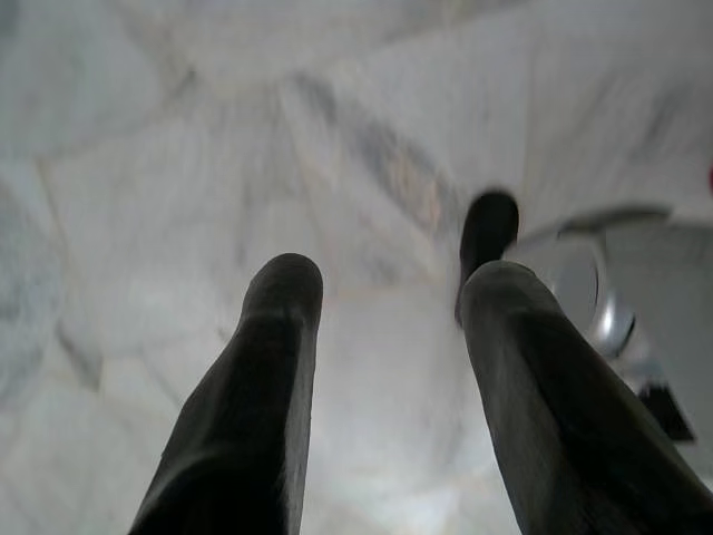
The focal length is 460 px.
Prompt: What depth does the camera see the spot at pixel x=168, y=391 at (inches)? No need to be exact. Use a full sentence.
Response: The range from the camera to the spot at pixel x=168, y=391 is 28 in.

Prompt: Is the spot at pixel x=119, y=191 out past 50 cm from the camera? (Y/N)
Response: Y

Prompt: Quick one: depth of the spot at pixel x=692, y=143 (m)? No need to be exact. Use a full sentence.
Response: The spot at pixel x=692, y=143 lies at roughly 0.59 m from the camera.

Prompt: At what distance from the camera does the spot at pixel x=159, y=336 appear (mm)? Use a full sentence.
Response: Relative to the camera, the spot at pixel x=159, y=336 sits at a depth of 694 mm.

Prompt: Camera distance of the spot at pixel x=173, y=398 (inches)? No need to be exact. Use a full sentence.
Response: Looking through the camera, the spot at pixel x=173, y=398 is about 28 in away.

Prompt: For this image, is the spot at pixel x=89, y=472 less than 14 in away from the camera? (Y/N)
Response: N

